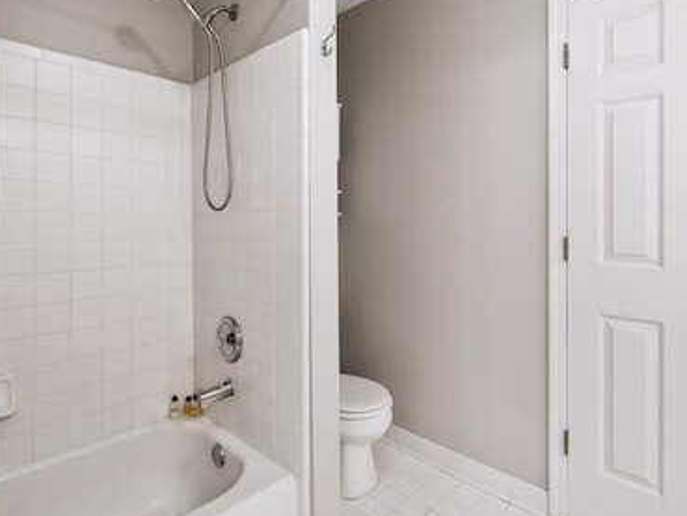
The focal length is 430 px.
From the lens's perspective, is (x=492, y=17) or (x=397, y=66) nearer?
(x=492, y=17)

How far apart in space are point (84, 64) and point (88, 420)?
135cm

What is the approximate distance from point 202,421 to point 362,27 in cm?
213

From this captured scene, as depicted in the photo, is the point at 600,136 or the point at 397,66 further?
the point at 397,66

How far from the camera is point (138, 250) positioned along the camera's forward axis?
1.75 meters

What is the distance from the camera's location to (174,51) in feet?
5.91

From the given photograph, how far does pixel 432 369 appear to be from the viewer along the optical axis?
2.13m

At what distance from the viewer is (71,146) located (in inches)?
61.1

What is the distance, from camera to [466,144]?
1.89 metres

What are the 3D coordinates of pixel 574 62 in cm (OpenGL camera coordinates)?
(85, 73, -154)

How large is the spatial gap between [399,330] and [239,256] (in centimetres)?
99

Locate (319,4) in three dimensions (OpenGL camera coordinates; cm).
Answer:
(-8, 82, -132)

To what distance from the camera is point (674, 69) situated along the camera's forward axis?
4.44 ft

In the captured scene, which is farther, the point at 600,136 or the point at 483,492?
the point at 483,492

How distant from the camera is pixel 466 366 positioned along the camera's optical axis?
200 centimetres

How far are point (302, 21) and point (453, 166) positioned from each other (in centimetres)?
95

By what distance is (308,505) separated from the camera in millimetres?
1431

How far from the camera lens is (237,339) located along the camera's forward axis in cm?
167

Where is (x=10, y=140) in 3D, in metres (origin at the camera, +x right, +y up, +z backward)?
(-1.14, 0.41, -1.41)

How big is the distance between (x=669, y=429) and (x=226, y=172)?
177 centimetres

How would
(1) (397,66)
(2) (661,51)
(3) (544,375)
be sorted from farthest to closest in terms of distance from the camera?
(1) (397,66) → (3) (544,375) → (2) (661,51)

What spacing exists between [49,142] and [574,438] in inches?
86.8

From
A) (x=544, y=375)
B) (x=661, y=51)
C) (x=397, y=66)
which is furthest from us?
(x=397, y=66)
